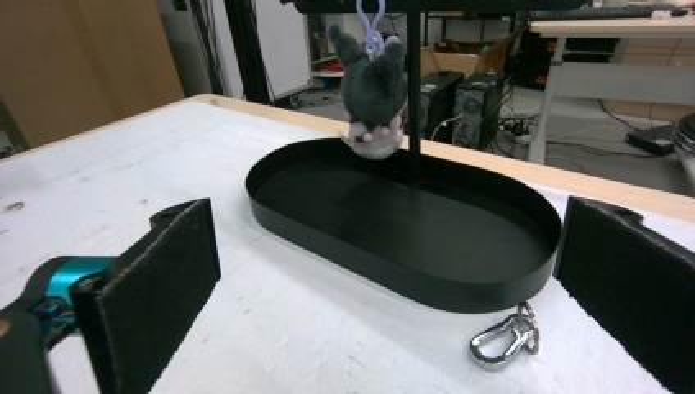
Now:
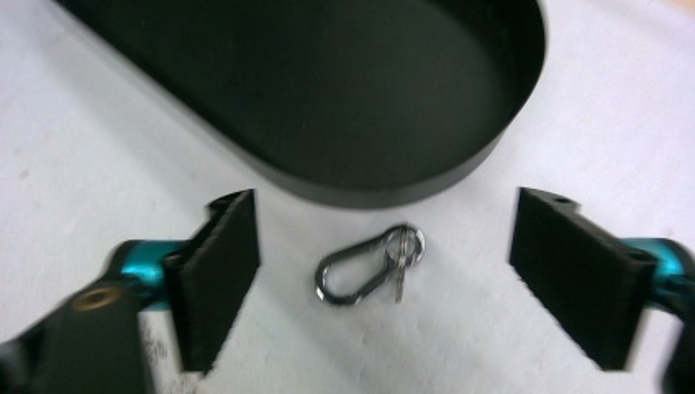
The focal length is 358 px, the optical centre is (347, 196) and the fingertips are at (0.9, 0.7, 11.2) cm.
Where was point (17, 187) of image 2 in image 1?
[243, 319]
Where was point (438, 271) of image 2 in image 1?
[551, 343]
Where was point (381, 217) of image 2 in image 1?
[498, 315]
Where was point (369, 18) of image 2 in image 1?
[447, 217]
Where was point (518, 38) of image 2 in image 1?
[539, 219]
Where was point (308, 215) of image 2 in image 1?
[450, 319]
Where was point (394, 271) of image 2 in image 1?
[522, 342]
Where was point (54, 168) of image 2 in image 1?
[267, 306]
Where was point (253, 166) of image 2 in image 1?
[405, 295]
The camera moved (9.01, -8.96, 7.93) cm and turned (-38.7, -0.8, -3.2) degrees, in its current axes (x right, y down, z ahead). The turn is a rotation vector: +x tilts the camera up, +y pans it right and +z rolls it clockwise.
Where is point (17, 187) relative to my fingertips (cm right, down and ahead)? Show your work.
Same point in image 1: (243, 319)
Lens distortion: small
With the camera's turn undone = (243, 319) rotated by (38.7, 0.8, 3.2) degrees = (248, 62)
Shift in x = 248 - 17 = 231 px
Pixels from centre = 248 - 347 = -99 px
Depth = (focal length * move right - pixels from centre * move ahead) / shift = (358 * 9.01 - (-99) * 7.93) / 231 = (3225.58 - (-785.07)) / 231 = 4010.65 / 231 = 17.4 cm
Right of the camera: about -16.2 cm
Down from the camera: about -0.4 cm
From the fingertips = (right, down, depth) - fingertips = (-16.2, -0.4, 17.4) - (0.9, 0.7, 11.2) = (-17.1, -1.1, 6.2) cm
Between the fingers? no
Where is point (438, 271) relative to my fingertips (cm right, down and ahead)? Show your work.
Same point in image 1: (551, 343)
Lens distortion: small
With the camera's turn undone = (551, 343) rotated by (38.7, 0.8, 3.2) degrees = (547, 102)
Shift in y = 102 - 271 = -169 px
Pixels from centre = 102 - 196 = -94 px
Depth = (focal length * move down - pixels from centre * move ahead) / shift = (358 * (-8.96) - (-94) * 7.93) / (-169) = (-3207.68 - (-745.42)) / (-169) = -2462.26 / (-169) = 14.6 cm
Right of the camera = (x - centre x) * depth / focal length = (438 - 347) * 14.6 / 358 = 3.7 cm
Down from the camera = (y - centre y) * depth / focal length = (271 - 196) * 14.6 / 358 = 3.1 cm
From the fingertips = (right, down, depth) - fingertips = (3.7, 3.1, 14.6) - (0.9, 0.7, 11.2) = (2.8, 2.4, 3.4) cm
Between the fingers? no
